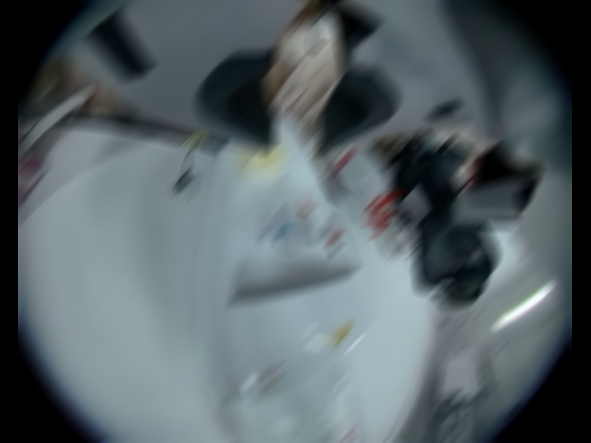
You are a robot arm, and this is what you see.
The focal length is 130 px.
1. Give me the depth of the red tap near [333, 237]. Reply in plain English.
Roughly 22.2 cm from the viewpoint.
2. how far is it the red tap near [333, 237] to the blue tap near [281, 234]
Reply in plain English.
It's about 10.6 cm.
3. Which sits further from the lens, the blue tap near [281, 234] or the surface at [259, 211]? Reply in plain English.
The more distant is the surface at [259, 211].
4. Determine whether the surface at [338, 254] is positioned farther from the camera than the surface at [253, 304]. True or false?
True.
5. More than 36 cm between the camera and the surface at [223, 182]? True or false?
False.
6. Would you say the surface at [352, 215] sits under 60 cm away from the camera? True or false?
False.
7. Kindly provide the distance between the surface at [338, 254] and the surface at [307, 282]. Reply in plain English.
roughly 11.4 cm
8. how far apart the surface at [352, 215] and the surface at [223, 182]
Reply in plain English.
Roughly 109.4 cm.
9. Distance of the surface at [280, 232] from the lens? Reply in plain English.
That's 16.0 cm.
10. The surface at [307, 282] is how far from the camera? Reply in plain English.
It's about 16.7 cm away.
